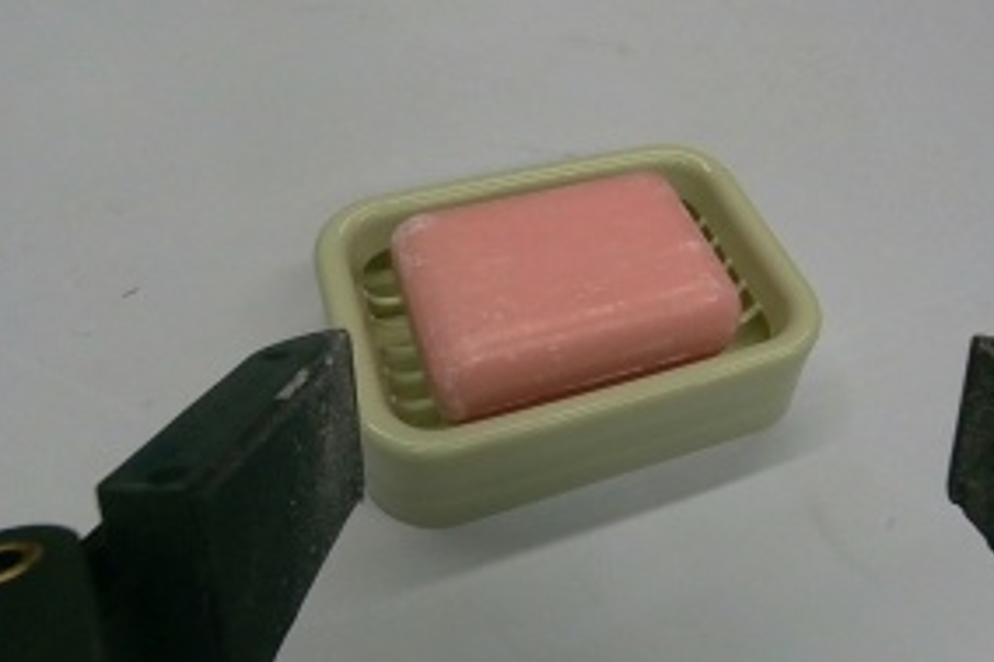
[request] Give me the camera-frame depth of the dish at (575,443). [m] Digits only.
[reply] 0.180
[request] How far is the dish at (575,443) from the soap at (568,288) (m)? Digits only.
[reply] 0.036
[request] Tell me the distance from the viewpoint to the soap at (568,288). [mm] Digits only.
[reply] 178
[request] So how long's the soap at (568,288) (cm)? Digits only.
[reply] 7.5
